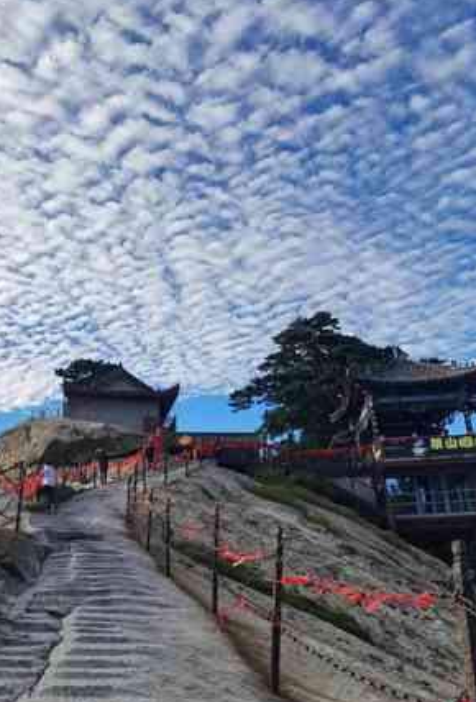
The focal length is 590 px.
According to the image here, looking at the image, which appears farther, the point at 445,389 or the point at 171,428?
the point at 171,428

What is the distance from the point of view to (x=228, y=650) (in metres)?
6.86

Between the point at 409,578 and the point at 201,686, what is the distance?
524 inches

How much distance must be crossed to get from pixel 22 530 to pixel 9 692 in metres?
9.77

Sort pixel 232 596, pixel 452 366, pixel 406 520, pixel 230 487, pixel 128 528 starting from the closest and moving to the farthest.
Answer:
pixel 232 596 < pixel 128 528 < pixel 230 487 < pixel 406 520 < pixel 452 366

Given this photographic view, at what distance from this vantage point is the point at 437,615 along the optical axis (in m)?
14.2

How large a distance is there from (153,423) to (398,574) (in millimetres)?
27461

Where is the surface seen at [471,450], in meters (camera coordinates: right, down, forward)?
(10.87, 4.87, 28.73)

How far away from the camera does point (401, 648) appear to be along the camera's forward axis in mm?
11291

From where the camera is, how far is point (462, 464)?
29.0m

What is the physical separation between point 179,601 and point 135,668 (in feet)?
12.5

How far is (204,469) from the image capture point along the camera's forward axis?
80.9 ft

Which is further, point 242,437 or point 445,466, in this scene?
point 242,437

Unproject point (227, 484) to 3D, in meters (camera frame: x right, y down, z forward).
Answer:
(-0.42, 5.14, 21.98)

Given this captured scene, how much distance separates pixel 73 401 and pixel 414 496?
24.3m

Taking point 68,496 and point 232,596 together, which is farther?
point 68,496

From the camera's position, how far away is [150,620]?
7.57 meters

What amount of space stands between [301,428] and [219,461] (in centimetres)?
854

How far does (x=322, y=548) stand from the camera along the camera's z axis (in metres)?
16.0

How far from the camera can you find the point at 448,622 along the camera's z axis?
14.0 m

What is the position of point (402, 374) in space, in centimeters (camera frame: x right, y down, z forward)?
(893, 155, 3355)

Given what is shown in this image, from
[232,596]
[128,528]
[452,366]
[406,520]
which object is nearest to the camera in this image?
[232,596]

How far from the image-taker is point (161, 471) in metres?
25.8
